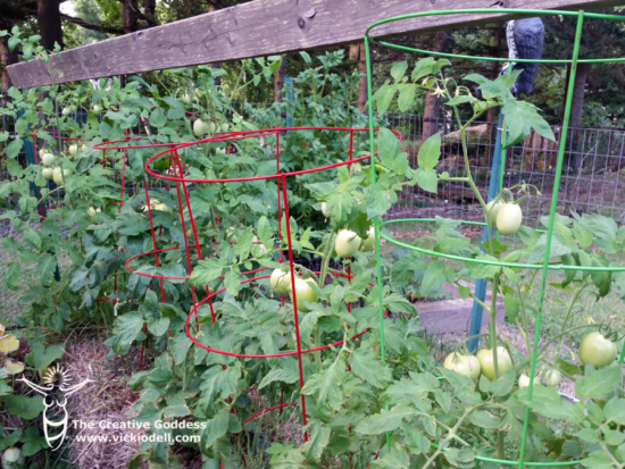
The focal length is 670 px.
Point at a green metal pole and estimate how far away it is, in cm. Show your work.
Pixel: (375, 219)
Edge pixels: (365, 35), (389, 451)
Apparent span = sqrt((389 - 365)**2 + (451 - 35)**2) = 417 px
True span ~ 57.6 cm
Depth = focal length * true span / apparent span = 670 * 57.6 / 417 = 92.5 cm
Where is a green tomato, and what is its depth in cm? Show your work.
Pixel: (463, 365)
Edge pixels: (444, 359), (480, 370)
Apparent span = sqrt((480 - 444)**2 + (370 - 359)**2) = 38 px
True span ~ 5.1 cm
Depth = focal length * true span / apparent span = 670 * 5.1 / 38 = 89.9 cm
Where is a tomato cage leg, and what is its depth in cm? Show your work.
Pixel: (296, 304)
Edge pixels: (282, 175), (307, 441)
Apparent span = sqrt((307 - 282)**2 + (441 - 175)**2) = 267 px
True span ~ 38.8 cm
Depth = focal length * true span / apparent span = 670 * 38.8 / 267 = 97.4 cm
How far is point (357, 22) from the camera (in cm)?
110.3
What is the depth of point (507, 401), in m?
0.87
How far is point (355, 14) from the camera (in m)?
1.10
